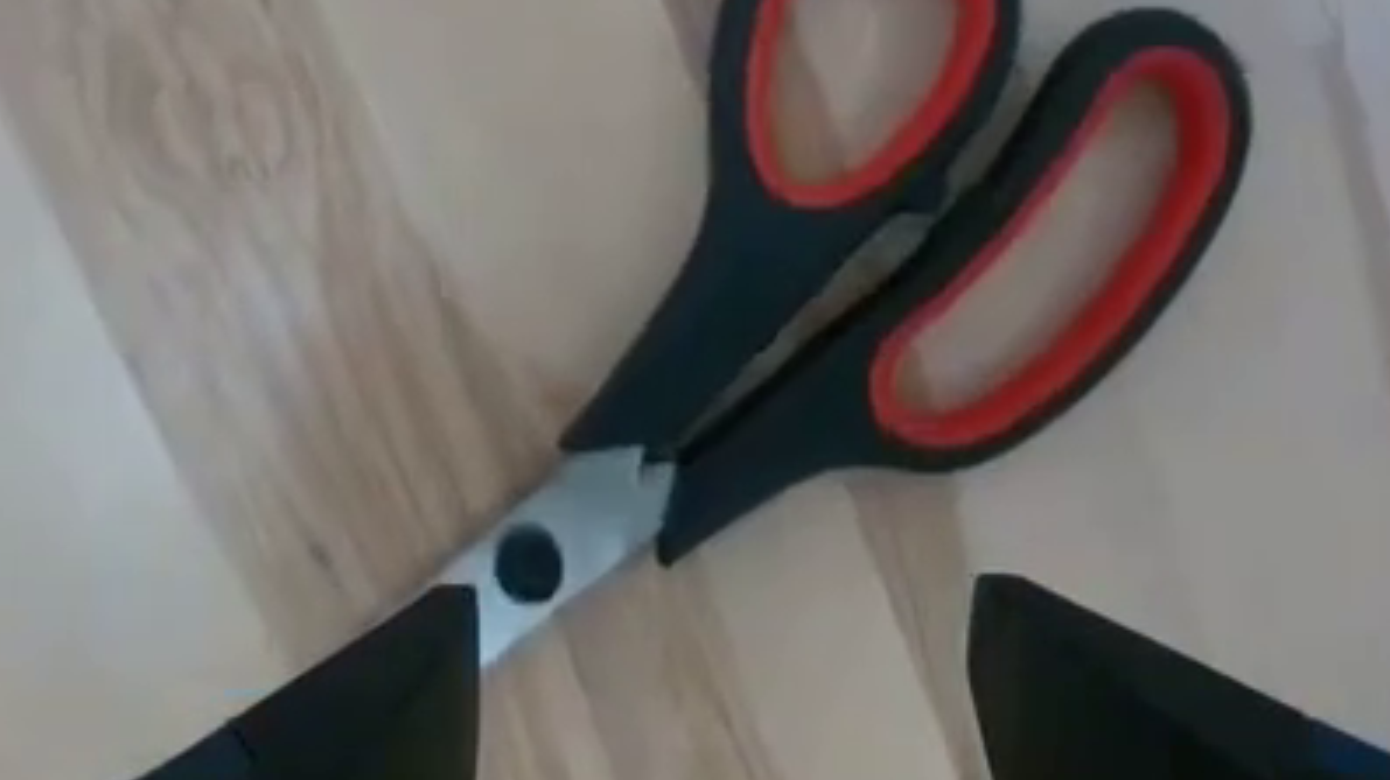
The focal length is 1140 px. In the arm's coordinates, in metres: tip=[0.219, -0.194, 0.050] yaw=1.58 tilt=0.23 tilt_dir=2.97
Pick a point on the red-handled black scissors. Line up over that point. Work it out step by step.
Red-handled black scissors: at (659, 477)
Spot straight below the gripper: (674, 512)
Error right in the picture ≈ -0.003 m
Error up in the picture ≈ 0.005 m
Picture right, in the arm's axes = (cos(yaw), sin(yaw)) = (cos(1.58), sin(1.58)) = (-0.009, 1.000)
Picture up, in the arm's axes = (-sin(yaw), cos(yaw)) = (-1.000, -0.009)
Move = error right × picture right + error up × picture up = -0.003 × (-0.009, 1.000) + 0.005 × (-1.000, -0.009) = (-0.005, -0.003) m
New position = tip + move = (0.219, -0.194) + (-0.005, -0.003) = (0.214, -0.197) m
Distance to move = √((-0.005)² + (-0.003)²) = 0.006 m
Lined up already (within 0.02 m)? 0.006 < 0.02, so yes
